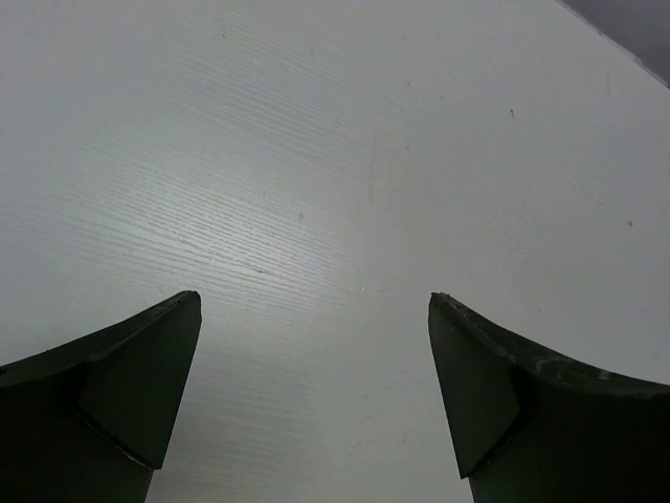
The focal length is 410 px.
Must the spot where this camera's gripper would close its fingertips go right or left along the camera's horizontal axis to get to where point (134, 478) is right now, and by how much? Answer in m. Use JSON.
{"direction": "left", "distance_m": 0.043}

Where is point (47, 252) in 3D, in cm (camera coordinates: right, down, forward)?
(-16.5, -0.2, 24.0)

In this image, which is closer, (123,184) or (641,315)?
(123,184)

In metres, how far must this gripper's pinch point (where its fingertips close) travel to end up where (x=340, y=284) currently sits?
0.165

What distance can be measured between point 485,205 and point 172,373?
334 mm

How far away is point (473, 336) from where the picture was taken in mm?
102

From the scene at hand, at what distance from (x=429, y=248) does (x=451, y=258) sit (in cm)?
2.4

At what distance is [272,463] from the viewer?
0.277 meters

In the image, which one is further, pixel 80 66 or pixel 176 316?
pixel 80 66

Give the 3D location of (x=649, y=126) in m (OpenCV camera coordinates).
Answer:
(0.405, -0.162, 0.511)

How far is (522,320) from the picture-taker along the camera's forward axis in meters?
0.385

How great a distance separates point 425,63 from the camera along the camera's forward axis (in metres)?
0.375

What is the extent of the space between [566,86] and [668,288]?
270 mm

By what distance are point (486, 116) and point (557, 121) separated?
0.104 metres

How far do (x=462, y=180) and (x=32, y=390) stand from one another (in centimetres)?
36.4

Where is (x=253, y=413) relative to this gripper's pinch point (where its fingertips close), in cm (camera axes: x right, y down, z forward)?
(-4.4, 9.0, 12.7)

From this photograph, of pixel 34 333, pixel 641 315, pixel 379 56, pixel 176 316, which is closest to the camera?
pixel 176 316

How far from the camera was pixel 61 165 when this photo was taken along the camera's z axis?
24.8cm

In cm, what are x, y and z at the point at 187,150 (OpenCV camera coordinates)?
(-9.5, -7.2, 28.0)

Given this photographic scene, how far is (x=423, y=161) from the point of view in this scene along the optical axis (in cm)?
36.0

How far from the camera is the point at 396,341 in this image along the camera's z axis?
1.072 ft

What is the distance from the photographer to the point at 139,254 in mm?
260

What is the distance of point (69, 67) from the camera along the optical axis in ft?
0.841

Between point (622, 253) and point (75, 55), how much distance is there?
1.791 ft

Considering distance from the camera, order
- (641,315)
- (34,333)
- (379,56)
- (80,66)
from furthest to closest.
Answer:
(641,315), (379,56), (80,66), (34,333)

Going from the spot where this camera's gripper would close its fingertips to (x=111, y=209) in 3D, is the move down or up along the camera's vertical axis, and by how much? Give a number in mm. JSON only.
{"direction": "up", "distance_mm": 46}

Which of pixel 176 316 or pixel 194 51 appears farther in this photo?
pixel 194 51
